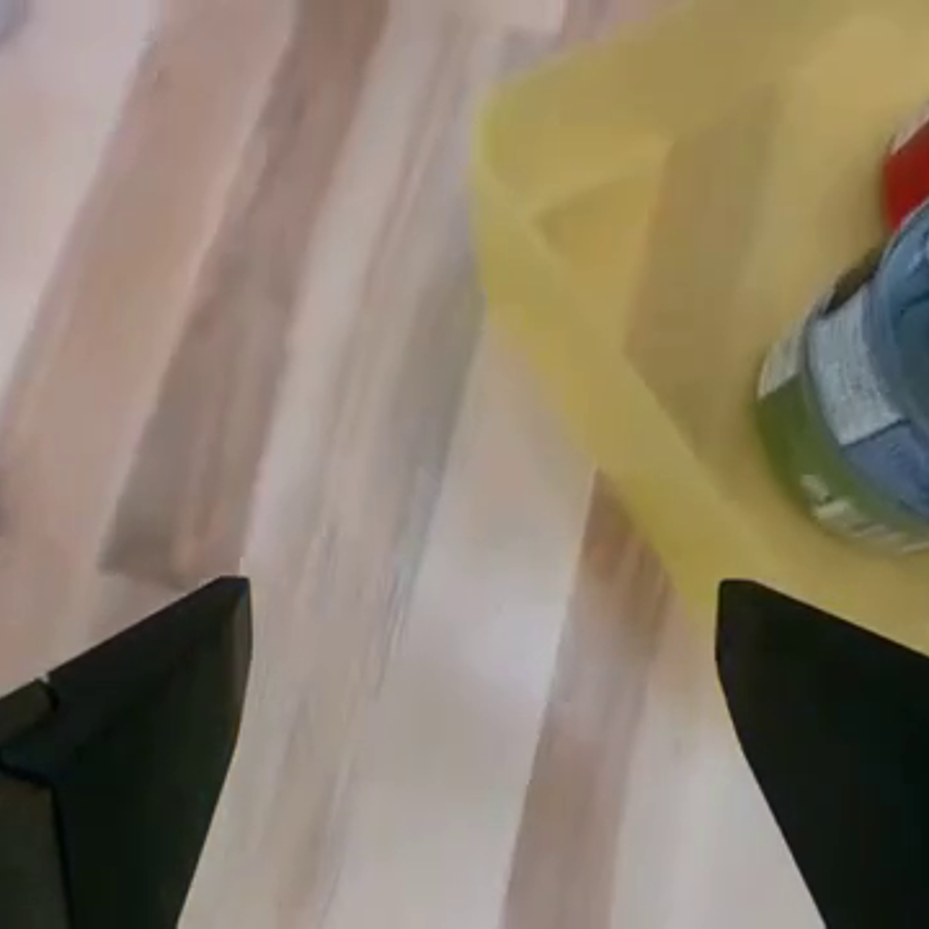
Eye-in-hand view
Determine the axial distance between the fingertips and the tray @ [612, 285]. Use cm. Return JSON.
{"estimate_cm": 17.3}
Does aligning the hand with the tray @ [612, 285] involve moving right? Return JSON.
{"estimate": true}
